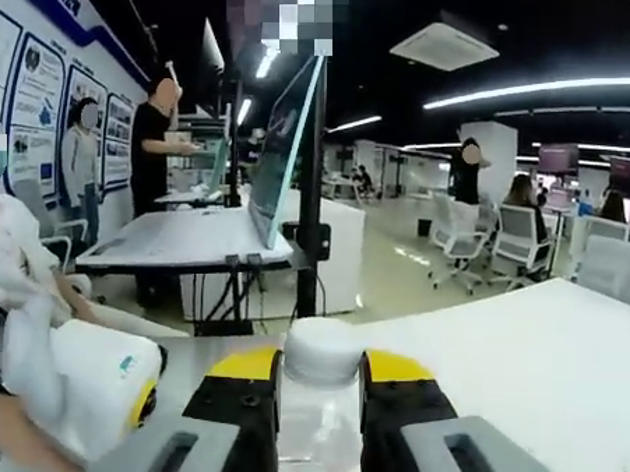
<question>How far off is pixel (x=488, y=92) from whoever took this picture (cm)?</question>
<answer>about 352.1 cm</answer>
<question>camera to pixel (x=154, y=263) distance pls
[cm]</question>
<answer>about 28.7 cm</answer>
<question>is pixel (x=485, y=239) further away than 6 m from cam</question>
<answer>no</answer>
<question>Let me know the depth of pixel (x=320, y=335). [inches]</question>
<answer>about 4.7 in</answer>
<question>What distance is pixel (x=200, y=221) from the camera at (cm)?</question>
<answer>about 48.9 cm</answer>
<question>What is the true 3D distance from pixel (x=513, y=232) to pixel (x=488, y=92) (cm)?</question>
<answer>about 252.1 cm</answer>
